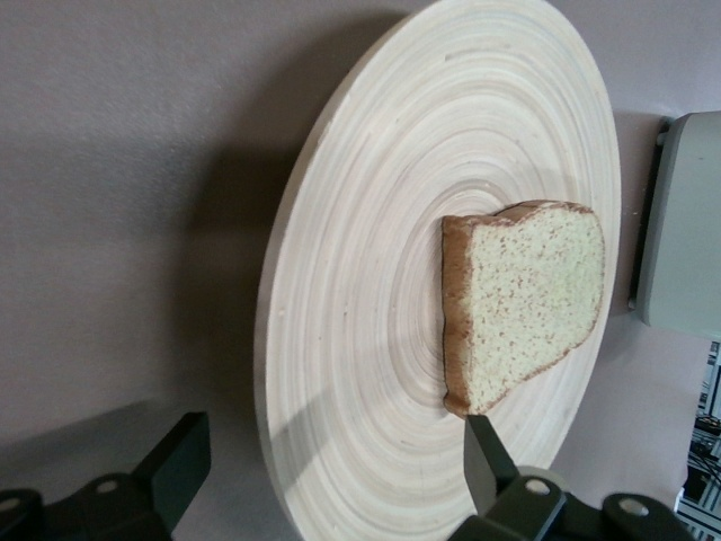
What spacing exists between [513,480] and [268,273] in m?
0.088

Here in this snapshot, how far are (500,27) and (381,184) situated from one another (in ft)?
0.299

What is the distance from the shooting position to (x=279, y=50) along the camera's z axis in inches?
6.44

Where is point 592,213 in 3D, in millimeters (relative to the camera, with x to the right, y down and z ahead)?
(146, -40, 279)

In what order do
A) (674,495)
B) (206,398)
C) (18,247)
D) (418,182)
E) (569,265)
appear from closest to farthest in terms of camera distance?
(18,247) → (206,398) → (418,182) → (569,265) → (674,495)

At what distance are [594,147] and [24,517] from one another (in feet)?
1.068

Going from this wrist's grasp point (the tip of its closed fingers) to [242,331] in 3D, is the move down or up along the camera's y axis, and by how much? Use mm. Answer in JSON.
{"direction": "up", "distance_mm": 40}

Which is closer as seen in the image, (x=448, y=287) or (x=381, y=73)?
(x=381, y=73)

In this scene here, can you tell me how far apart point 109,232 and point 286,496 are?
105 mm

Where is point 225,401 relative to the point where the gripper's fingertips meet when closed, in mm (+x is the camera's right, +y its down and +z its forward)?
(-45, -11, 11)

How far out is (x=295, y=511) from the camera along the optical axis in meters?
0.156

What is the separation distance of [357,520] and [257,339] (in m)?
0.109

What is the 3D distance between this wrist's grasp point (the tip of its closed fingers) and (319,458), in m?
0.011

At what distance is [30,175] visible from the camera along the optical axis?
121 millimetres

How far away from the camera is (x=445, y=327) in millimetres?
236

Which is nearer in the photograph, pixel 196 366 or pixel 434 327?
pixel 196 366

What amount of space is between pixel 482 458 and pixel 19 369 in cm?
13.7

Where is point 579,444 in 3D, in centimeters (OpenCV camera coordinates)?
(24.2, 19.0, 48.7)

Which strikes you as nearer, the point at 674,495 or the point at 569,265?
the point at 569,265

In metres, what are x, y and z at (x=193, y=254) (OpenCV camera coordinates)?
(-0.061, -0.008, 0.156)

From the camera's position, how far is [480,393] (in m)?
0.242

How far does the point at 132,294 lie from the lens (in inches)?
5.68

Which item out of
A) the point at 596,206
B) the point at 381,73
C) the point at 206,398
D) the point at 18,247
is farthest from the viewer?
the point at 596,206

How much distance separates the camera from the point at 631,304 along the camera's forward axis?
52.1cm

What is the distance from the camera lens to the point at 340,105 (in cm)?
13.2

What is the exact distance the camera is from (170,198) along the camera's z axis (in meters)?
0.147

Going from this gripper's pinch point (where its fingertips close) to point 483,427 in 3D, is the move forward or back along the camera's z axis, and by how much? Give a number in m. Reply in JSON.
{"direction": "back", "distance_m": 0.028}
